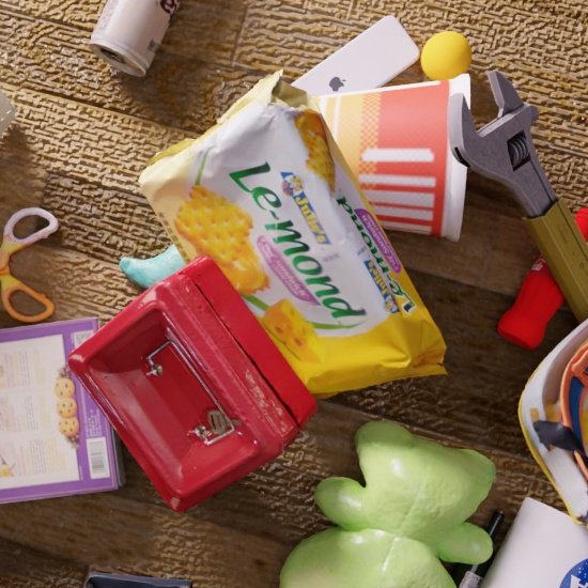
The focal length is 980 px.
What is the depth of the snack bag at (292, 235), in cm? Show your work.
Edges: (262, 78), (434, 375)
True size ≈ 25.7 cm
Size in the image = sqrt((434 - 262)^2 + (375 - 78)^2) = 343 px
Distance from the camera = focal length * true size / size in the image = 980 * 25.7 / 343 = 73.4 cm
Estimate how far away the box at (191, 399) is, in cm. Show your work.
Edges: (133, 300), (255, 471)
True size ≈ 16.1 cm
Size in the image = sqrt((255 - 133)^2 + (471 - 300)^2) = 210 px
Distance from the camera = focal length * true size / size in the image = 980 * 16.1 / 210 = 75.1 cm
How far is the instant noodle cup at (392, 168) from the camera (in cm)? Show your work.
Edges: (455, 77), (453, 241)
True size ≈ 12.8 cm
Size in the image = sqrt((455 - 453)^2 + (241 - 77)^2) = 164 px
Distance from the camera = focal length * true size / size in the image = 980 * 12.8 / 164 = 76.5 cm
